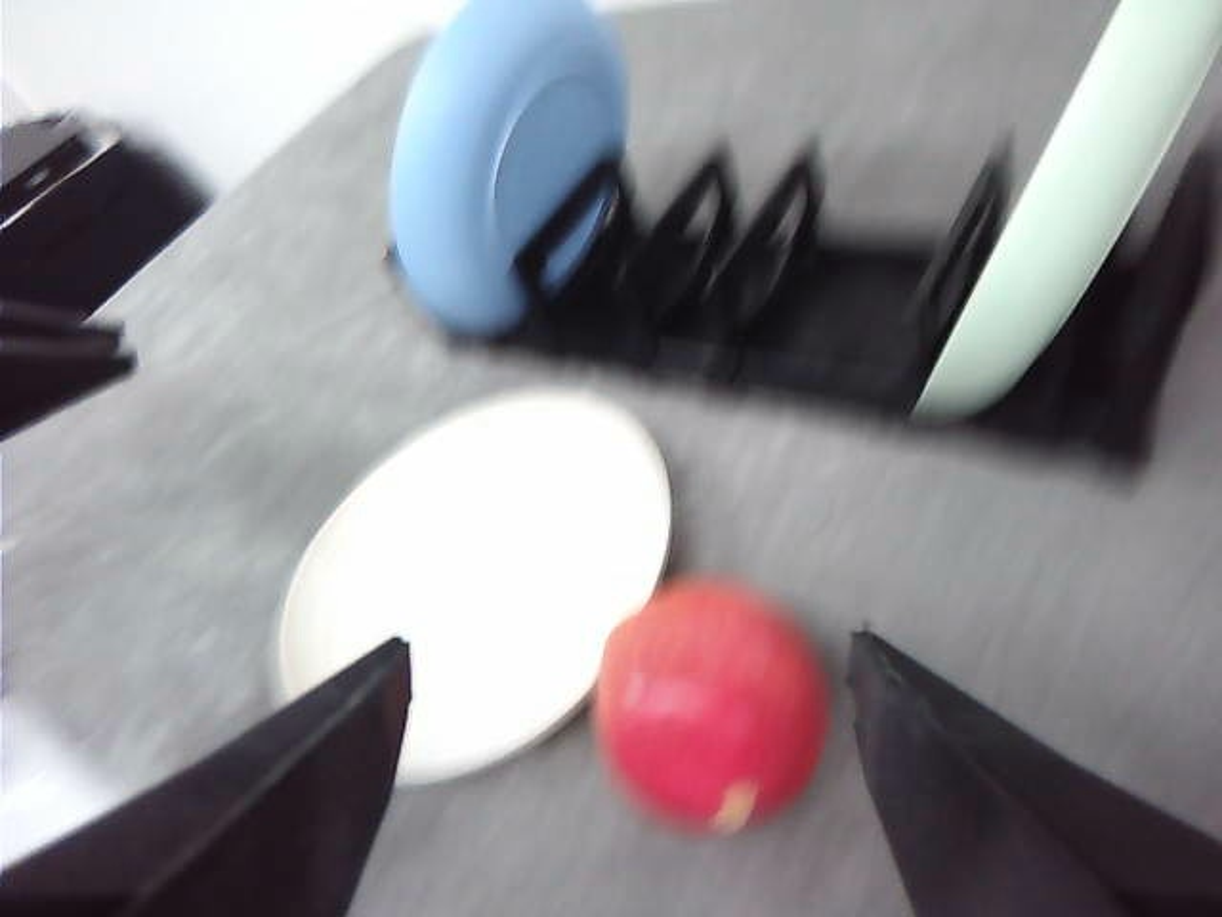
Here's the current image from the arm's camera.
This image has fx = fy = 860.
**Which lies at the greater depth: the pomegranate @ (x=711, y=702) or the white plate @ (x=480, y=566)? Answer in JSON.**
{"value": "white plate"}

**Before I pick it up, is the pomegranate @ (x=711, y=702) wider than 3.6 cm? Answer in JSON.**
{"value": true}

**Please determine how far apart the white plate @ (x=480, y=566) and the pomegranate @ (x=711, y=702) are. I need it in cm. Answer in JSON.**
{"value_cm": 19.2}

